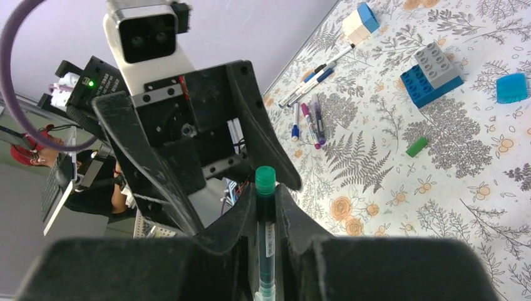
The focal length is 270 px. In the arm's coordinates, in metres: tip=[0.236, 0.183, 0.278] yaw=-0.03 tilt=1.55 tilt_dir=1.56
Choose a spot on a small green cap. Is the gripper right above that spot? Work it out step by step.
Small green cap: at (264, 179)
Where the gripper would land: (456, 274)
Gap right in the image ~ 0.015 m, after correcting for the viewing angle (in raw pixels, the point is left of the landing spot)
Gap up in the image ~ -0.009 m, after correcting for the viewing angle (in raw pixels, the point is above the landing spot)
Image right, in the arm's axes = (cos(yaw), sin(yaw)) = (cos(-0.03), sin(-0.03)) = (1.000, -0.030)
Image up, in the arm's axes = (-sin(yaw), cos(yaw)) = (0.030, 1.000)
Move = gap right * image right + gap up * image up = 0.015 * (1.000, -0.030) + (-0.009) * (0.030, 1.000) = (0.015, -0.009) m
Target = tip + move = (0.236, 0.183) + (0.015, -0.009) = (0.251, 0.174) m
Distance to move = sqrt(0.015**2 + (-0.009)**2) = 0.017 m
Lined up (within 0.02 m)? 0.017 < 0.02, so yes
